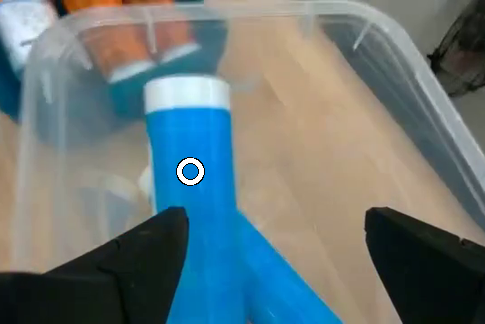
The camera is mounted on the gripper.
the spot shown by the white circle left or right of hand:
Left
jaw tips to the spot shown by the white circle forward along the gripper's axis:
3.4 centimetres
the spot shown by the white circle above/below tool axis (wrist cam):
Up: 0.2 centimetres
